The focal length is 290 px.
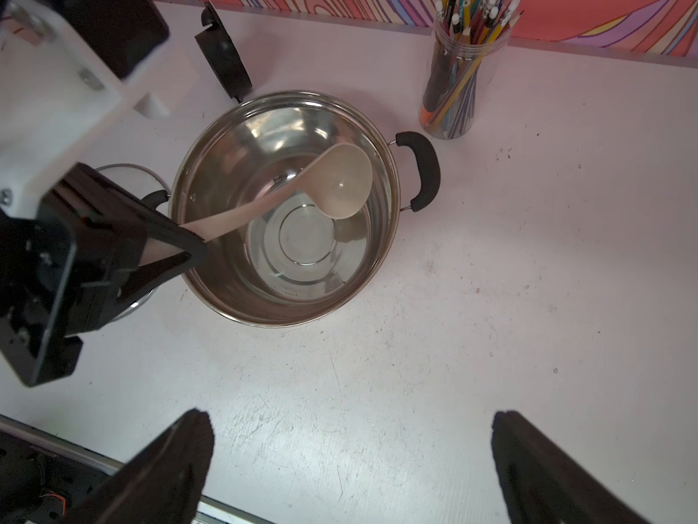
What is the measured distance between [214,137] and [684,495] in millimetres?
676

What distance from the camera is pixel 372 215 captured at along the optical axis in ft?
1.363

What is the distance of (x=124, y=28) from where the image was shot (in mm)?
116

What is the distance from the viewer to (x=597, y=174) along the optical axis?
41.0 centimetres

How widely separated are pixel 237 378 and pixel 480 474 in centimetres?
33.5

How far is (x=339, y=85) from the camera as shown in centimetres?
49.3

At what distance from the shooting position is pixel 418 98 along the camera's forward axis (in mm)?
473

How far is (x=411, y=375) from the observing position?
387mm

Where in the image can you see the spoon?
(344, 184)

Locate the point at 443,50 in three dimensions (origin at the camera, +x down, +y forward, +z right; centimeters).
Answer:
(-22.4, 32.9, 10.7)

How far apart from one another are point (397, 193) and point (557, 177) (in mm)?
273

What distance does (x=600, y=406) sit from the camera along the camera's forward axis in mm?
351

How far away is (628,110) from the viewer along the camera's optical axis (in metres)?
0.424

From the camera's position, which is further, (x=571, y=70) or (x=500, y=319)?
(x=571, y=70)

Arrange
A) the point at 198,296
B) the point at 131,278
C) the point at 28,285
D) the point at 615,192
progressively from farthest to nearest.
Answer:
the point at 615,192 > the point at 198,296 > the point at 131,278 > the point at 28,285

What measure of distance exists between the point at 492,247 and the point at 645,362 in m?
0.223

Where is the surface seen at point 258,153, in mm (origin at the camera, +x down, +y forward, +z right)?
(-142, 415, -127)

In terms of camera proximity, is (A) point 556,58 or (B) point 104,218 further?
(A) point 556,58
